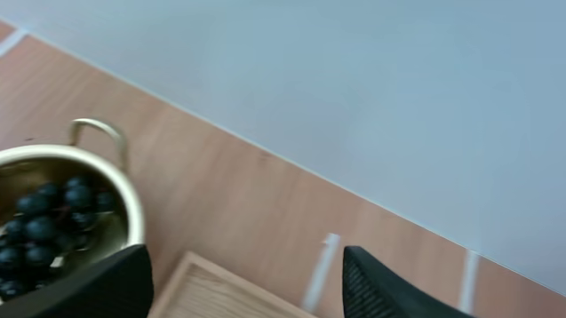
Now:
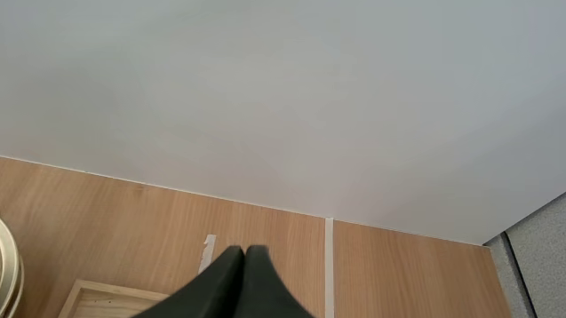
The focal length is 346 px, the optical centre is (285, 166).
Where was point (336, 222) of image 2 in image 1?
[481, 259]
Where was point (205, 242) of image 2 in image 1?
[326, 242]
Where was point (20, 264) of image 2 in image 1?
[141, 225]
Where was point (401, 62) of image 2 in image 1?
out of view
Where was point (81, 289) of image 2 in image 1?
[191, 263]
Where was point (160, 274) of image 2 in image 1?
[271, 265]
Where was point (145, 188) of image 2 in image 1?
[270, 157]
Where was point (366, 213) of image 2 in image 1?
[528, 262]
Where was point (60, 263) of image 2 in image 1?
[172, 221]
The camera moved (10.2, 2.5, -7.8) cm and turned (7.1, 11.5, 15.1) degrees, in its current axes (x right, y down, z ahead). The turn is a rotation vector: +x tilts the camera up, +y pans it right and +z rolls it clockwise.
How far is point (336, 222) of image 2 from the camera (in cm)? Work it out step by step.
In image 1: (481, 259)
Lens distortion: small
With the camera's turn undone = (481, 259) rotated by (-7.1, -11.5, -15.1) degrees = (424, 252)
Shift in x = 424 - 336 = 88 px
Pixels from centre = 424 - 285 = 139 px
Depth = (focal length × move right - pixels from centre × move ahead) / shift = (346 × 10.2 - 139 × (-7.8)) / 88 = (3529.2 - (-1084.2)) / 88 = 4613.4 / 88 = 52.4 cm
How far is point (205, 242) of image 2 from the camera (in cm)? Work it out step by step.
In image 1: (326, 242)
Lens distortion: small
With the camera's turn undone = (326, 242) rotated by (-7.1, -11.5, -15.1) degrees = (282, 282)
Shift in x = 282 - 205 = 77 px
Pixels from centre = 282 - 285 = -3 px
Depth = (focal length × move right - pixels from centre × move ahead) / shift = (346 × 10.2 - (-3) × (-7.8)) / 77 = (3529.2 - 23.4) / 77 = 3505.8 / 77 = 45.5 cm
